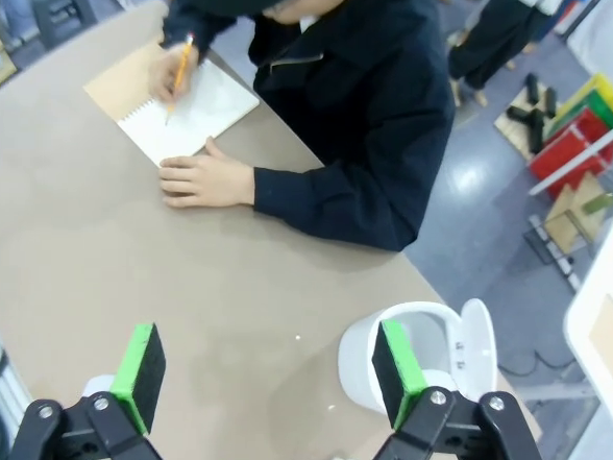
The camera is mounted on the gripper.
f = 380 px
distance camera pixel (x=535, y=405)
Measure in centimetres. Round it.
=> 145
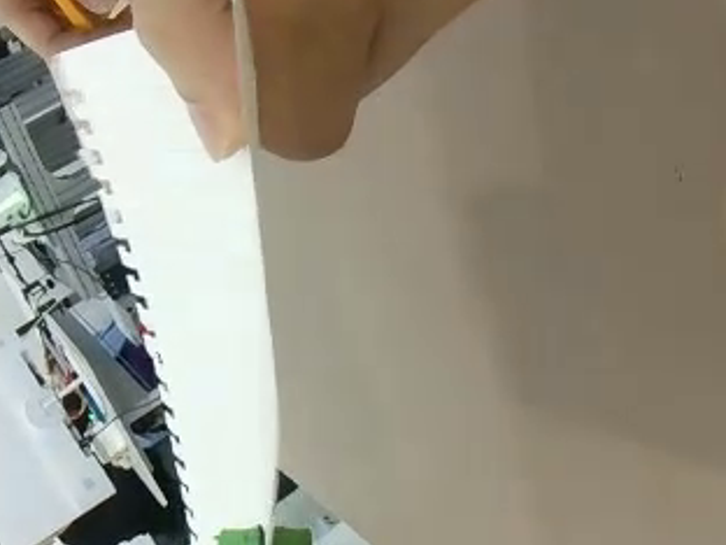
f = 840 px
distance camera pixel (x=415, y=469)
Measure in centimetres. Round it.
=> 47
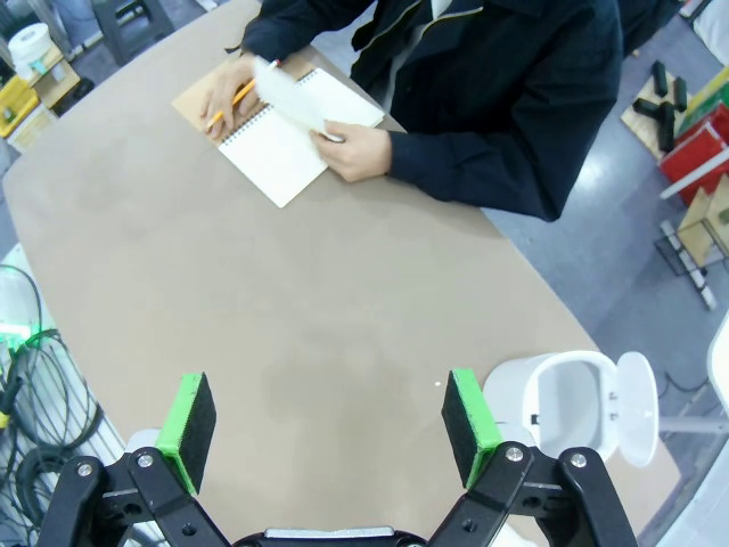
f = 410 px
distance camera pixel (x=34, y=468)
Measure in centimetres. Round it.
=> 54
